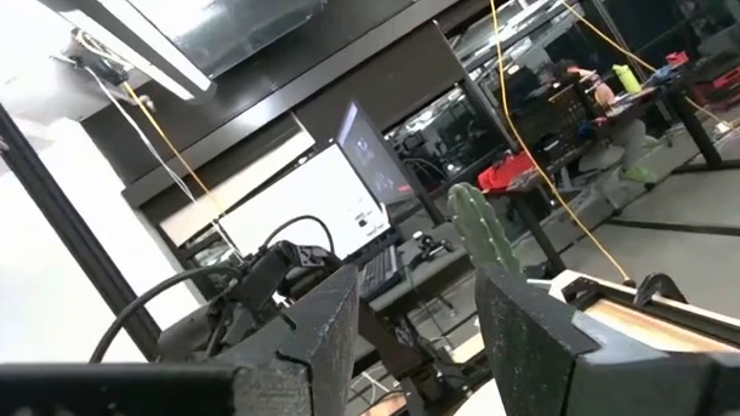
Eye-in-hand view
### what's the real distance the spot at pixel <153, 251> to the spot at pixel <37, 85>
4.9 ft.

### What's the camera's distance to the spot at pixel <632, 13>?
11.5 ft.

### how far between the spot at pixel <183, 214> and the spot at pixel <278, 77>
4.9 ft.

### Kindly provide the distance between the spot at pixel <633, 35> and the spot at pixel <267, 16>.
10.6 ft.

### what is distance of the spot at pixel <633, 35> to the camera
11.5 ft.

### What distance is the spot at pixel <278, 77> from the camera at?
11.3 ft.

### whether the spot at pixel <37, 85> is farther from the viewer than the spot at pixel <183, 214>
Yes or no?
No.

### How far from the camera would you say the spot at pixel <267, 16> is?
9.9 ft.

